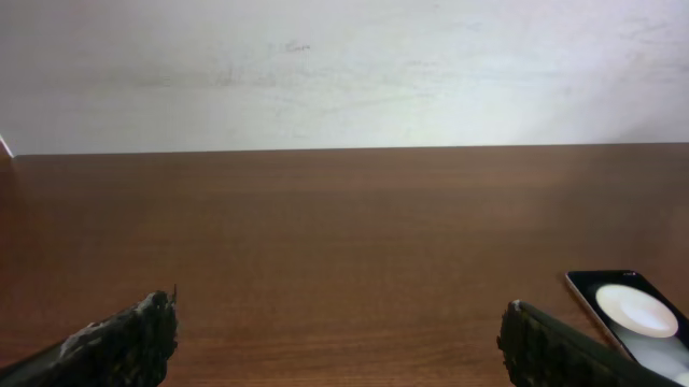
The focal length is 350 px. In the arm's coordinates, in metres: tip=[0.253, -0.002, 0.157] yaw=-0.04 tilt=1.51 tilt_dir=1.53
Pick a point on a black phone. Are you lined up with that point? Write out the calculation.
Black phone: at (644, 324)
Going straight down, the gripper lands: below the picture
Error right in the picture: about 0.249 m
Error up in the picture: about 0.134 m
Picture right, in the arm's axes = (cos(yaw), sin(yaw)) = (cos(-0.04), sin(-0.04)) = (0.999, -0.040)
Picture up, in the arm's axes = (-sin(yaw), cos(yaw)) = (0.040, 0.999)
Move = error right * picture right + error up * picture up = 0.249 * (0.999, -0.040) + 0.134 * (0.040, 0.999) = (0.254, 0.124) m
Goal = tip + move = (0.253, -0.002) + (0.254, 0.124) = (0.507, 0.122) m
Distance to move = sqrt(0.254^2 + 0.124^2) = 0.283 m
Lined up (within 0.02 m)? 0.283 >= 0.02, so no
